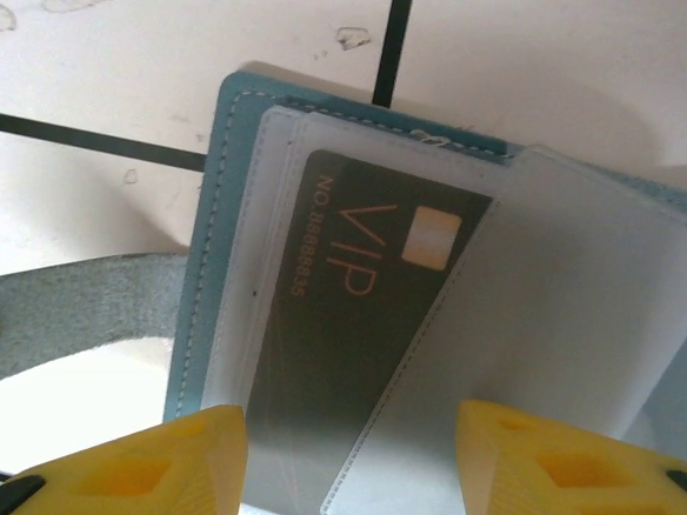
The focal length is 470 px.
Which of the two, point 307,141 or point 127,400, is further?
point 127,400

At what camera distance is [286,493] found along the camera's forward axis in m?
0.110

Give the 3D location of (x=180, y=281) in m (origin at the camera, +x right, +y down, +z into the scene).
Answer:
(-0.038, 0.006, 0.108)

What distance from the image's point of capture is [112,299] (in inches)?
3.91

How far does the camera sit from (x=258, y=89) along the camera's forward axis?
0.092 meters

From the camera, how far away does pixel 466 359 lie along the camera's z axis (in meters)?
0.093

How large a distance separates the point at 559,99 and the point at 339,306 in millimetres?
59

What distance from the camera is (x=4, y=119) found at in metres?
0.103

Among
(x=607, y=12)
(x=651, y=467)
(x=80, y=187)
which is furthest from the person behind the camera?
(x=80, y=187)

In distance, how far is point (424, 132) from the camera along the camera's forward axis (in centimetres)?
9.1

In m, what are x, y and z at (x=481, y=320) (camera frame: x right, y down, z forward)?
(0.027, 0.012, 0.091)

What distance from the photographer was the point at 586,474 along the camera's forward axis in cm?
7.0

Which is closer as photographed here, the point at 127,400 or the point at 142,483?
the point at 142,483

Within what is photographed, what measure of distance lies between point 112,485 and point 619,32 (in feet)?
0.381

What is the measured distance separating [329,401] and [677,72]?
3.68 inches

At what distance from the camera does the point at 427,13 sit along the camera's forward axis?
88 mm

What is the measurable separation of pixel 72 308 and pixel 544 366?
0.094 metres

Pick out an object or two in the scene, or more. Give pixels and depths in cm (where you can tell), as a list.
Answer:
- glossy clear sleeve [575, 300]
- dark card [352, 288]: 9.3 cm
